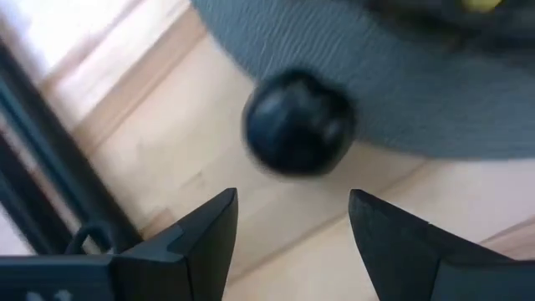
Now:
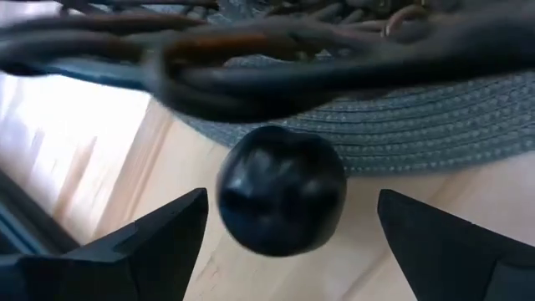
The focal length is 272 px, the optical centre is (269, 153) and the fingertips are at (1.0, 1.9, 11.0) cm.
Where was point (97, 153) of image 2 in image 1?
[109, 41]
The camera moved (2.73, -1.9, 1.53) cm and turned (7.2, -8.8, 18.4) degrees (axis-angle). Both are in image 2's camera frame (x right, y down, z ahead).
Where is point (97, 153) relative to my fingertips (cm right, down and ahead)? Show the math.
Same point in image 1: (109, 41)
Lens distortion: small
With the camera's turn undone = (109, 41) rotated by (-7.2, 8.8, -18.4) degrees = (146, 129)
Disparity in x = 146 - 97 = 49 px
Pixels from centre = 146 - 269 = -123 px
Depth = (focal length * move right - pixels from centre * move ahead) / disparity = (272 * 2.73 - (-123) * 1.53) / 49 = (742.56 - (-188.19)) / 49 = 930.75 / 49 = 19.0 cm
Right of the camera ~ -12.2 cm
Down from the camera ~ 0.0 cm
Offset = (right, down, depth) - fingertips = (-12.2, 0.0, 19.0) - (1.0, 1.9, 11.0) = (-13.2, -1.9, 8.0) cm
Would the fingertips close on that exact spot? no
